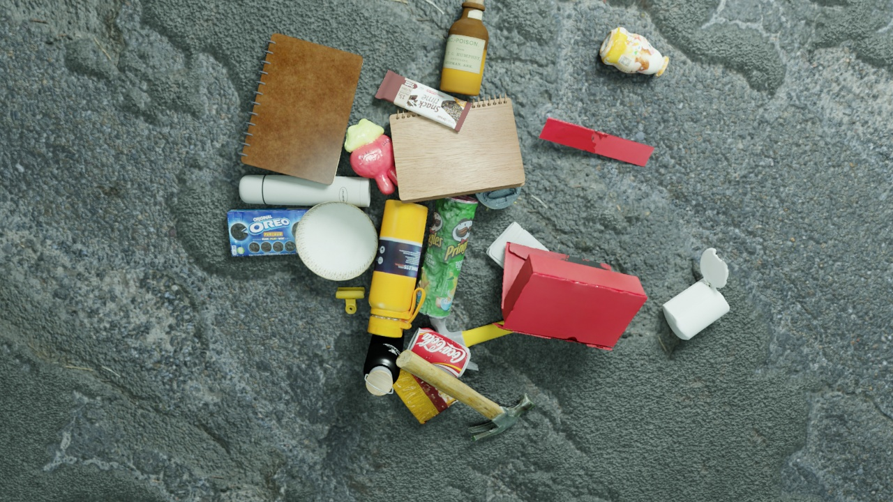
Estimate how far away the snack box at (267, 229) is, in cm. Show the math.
Opposite edges: (227, 213), (307, 210)
Real size across the line of sight ≈ 14.4 cm
Size in the image = sqrt((307 - 227)^2 + (213 - 210)^2) = 80 px
Focal length ≈ 640 px
Depth = focal length * real size / size in the image = 640 * 14.4 / 80 = 115.2 cm
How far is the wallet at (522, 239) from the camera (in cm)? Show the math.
Opposite edges: (530, 234), (500, 267)
Real size across the line of sight ≈ 8.2 cm
Size in the image = sqrt((530 - 500)^2 + (267 - 234)^2) = 45 px
Depth = focal length * real size / size in the image = 640 * 8.2 / 45 = 116.6 cm
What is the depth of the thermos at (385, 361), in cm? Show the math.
Opposite edges: (386, 336), (377, 395)
Real size across the line of sight ≈ 10.2 cm
Size in the image = sqrt((386 - 377)^2 + (395 - 336)^2) = 60 px
Depth = focal length * real size / size in the image = 640 * 10.2 / 60 = 108.8 cm
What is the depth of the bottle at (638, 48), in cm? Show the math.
Opposite edges: (603, 41), (665, 68)
Real size across the line of sight ≈ 11.4 cm
Size in the image = sqrt((665 - 603)^2 + (68 - 41)^2) = 68 px
Depth = focal length * real size / size in the image = 640 * 11.4 / 68 = 107.3 cm
